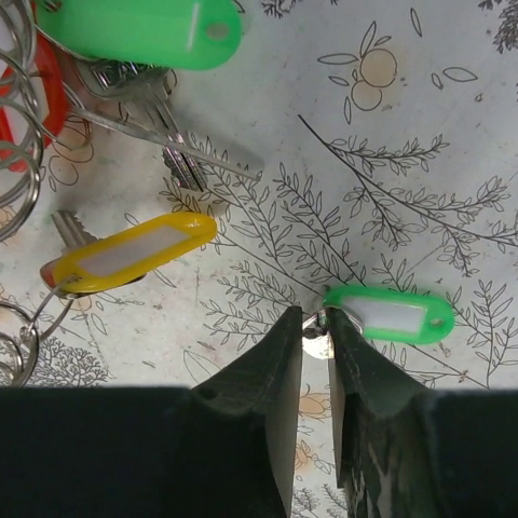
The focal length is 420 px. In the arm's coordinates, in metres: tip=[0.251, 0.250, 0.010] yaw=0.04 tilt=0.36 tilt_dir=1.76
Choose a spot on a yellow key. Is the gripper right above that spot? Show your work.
Yellow key: at (108, 263)
Spot straight below the gripper: (316, 306)
Gap right in the image ~ -0.052 m
Gap up in the image ~ 0.036 m
Image right, in the arm's axes = (cos(yaw), sin(yaw)) = (cos(0.04), sin(0.04)) = (0.999, 0.040)
Image up, in the arm's axes = (-sin(yaw), cos(yaw)) = (-0.040, 0.999)
Move = gap right * image right + gap up * image up = -0.052 * (0.999, 0.040) + 0.036 * (-0.040, 0.999) = (-0.053, 0.034) m
Target = tip + move = (0.251, 0.250) + (-0.053, 0.034) = (0.198, 0.284) m
Distance to move = sqrt((-0.053)**2 + 0.034**2) = 0.063 m
Lined up (within 0.02 m)? 0.063 >= 0.02, so no
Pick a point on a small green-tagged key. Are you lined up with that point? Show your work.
Small green-tagged key: at (389, 315)
Spot straight below the gripper: (316, 306)
Gap right in the image ~ 0.026 m
Gap up in the image ~ -0.002 m
Image right, in the arm's axes = (cos(yaw), sin(yaw)) = (cos(0.04), sin(0.04)) = (0.999, 0.040)
Image up, in the arm's axes = (-sin(yaw), cos(yaw)) = (-0.040, 0.999)
Move = gap right * image right + gap up * image up = 0.026 * (0.999, 0.040) + (-0.002) * (-0.040, 0.999) = (0.026, -0.001) m
Target = tip + move = (0.251, 0.250) + (0.026, -0.001) = (0.277, 0.249) m
Distance to move = sqrt(0.026**2 + (-0.001)**2) = 0.026 m
Lined up (within 0.02 m)? 0.026 >= 0.02, so no
